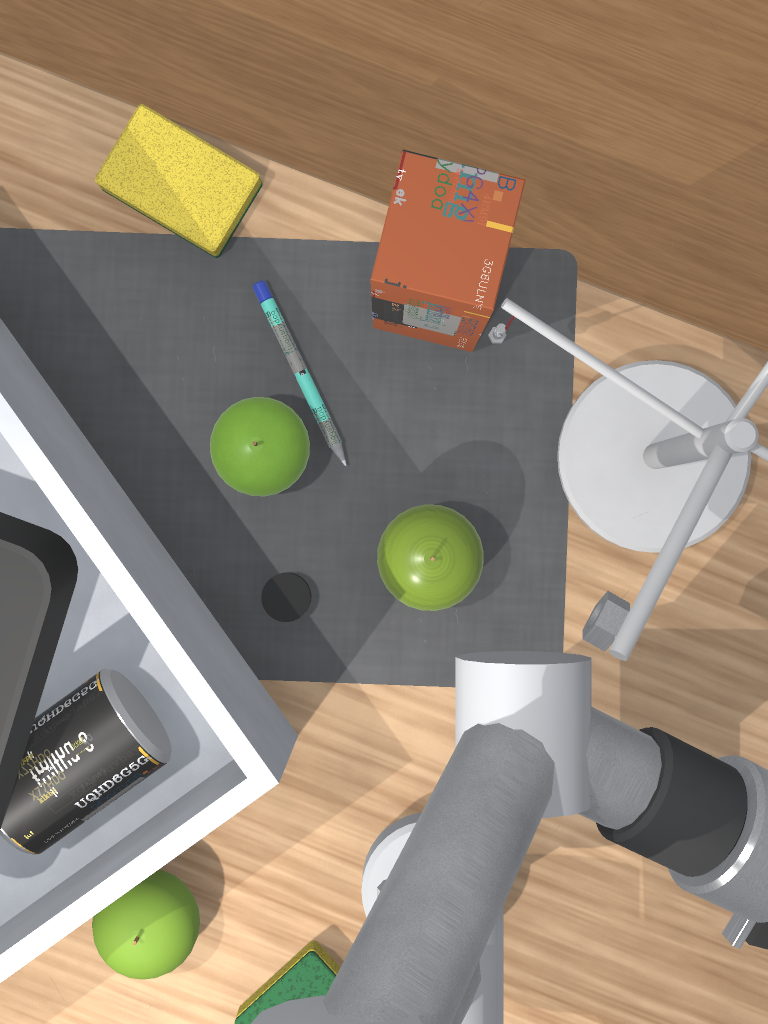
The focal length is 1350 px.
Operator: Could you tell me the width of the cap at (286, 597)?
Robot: 33 millimetres.
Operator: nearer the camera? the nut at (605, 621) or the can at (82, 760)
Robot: The nut.
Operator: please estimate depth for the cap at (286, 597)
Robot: 909 millimetres.
